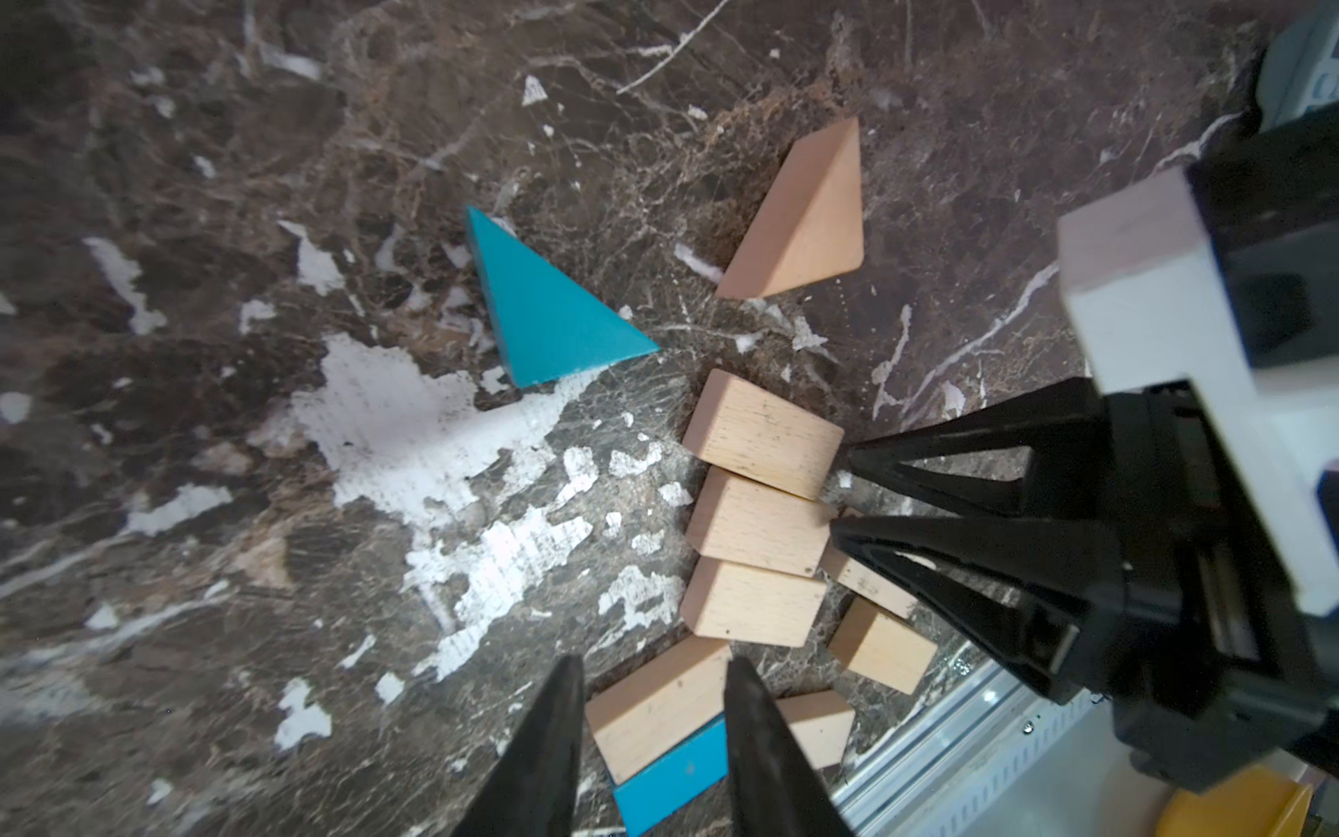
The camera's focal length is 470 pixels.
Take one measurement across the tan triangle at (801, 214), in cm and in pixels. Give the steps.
True span ≈ 3.6 cm
Opposite edges: (765, 196), (863, 247)
Apparent span = √((863 - 765)² + (247 - 196)²) = 110 px
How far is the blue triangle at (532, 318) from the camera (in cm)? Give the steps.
True span ≈ 2.4 cm
Opposite edges: (502, 359), (565, 275)
Apparent span = √((565 - 502)² + (359 - 275)²) = 105 px
Distance = focal length · true span / apparent span = 470 · 2.4 / 105 = 10.7 cm
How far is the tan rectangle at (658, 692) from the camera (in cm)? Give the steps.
True span ≈ 3.2 cm
Opposite edges: (642, 667), (686, 736)
Apparent span = √((686 - 642)² + (736 - 667)²) = 82 px
Distance = focal length · true span / apparent span = 470 · 3.2 / 82 = 18.3 cm
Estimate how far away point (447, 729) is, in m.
0.16
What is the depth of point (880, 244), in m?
0.19
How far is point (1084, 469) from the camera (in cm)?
15.5
